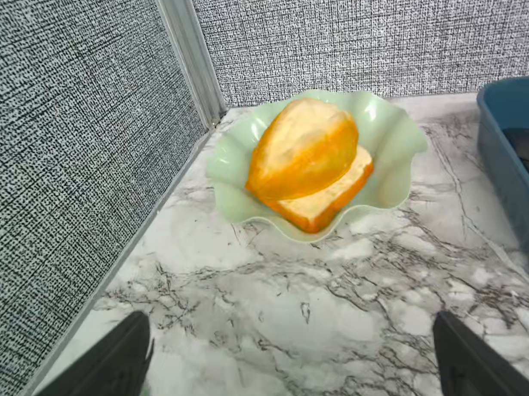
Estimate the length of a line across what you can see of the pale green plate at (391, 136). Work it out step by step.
Physical span ≈ 20.7 cm
Edge pixels: (215, 195), (421, 131)
Span in the image = √((421 − 215)² + (195 − 131)²) = 216 px
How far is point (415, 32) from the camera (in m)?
0.45
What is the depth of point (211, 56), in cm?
55.2
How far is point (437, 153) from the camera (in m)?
0.34
